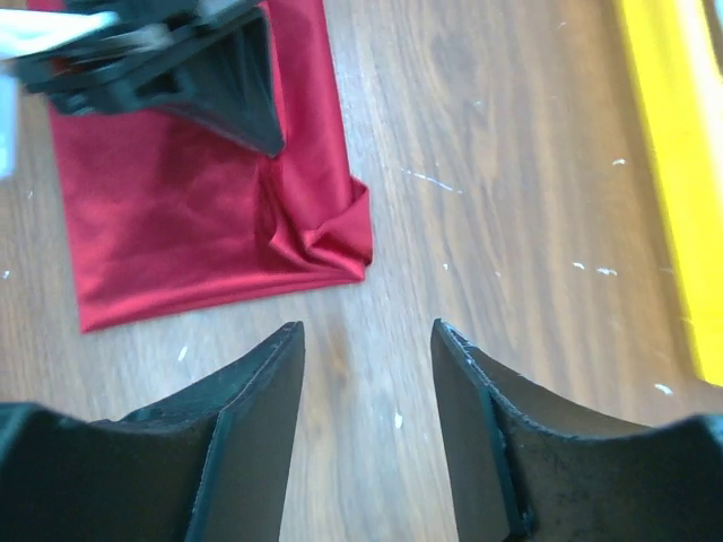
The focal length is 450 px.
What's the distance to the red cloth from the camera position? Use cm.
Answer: 27.1 centimeters
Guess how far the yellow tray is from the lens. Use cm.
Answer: 28.5 centimeters
